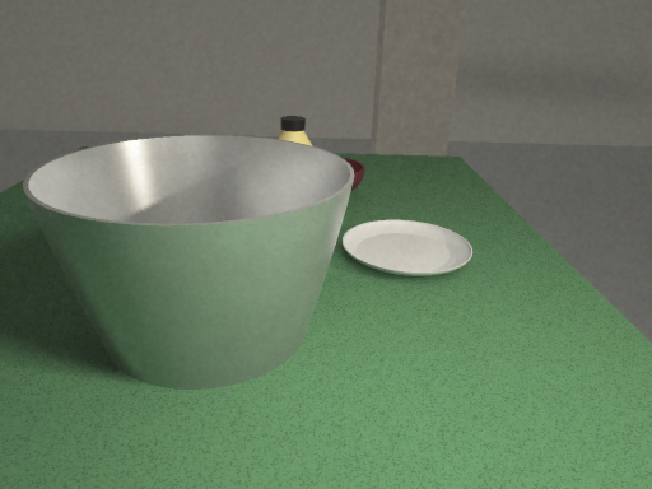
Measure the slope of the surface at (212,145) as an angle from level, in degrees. 80
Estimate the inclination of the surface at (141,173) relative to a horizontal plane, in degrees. 78
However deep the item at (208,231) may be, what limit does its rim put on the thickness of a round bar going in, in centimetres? 23.3
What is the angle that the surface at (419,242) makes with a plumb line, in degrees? 89
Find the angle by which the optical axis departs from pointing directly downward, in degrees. 66
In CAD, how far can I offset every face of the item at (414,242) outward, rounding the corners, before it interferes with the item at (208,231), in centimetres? 8.5
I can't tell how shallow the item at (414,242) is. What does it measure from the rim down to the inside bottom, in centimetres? 1.2
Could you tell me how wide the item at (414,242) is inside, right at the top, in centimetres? 14.6
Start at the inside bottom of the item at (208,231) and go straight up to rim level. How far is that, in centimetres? 14.2
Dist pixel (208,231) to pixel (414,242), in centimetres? 37.8
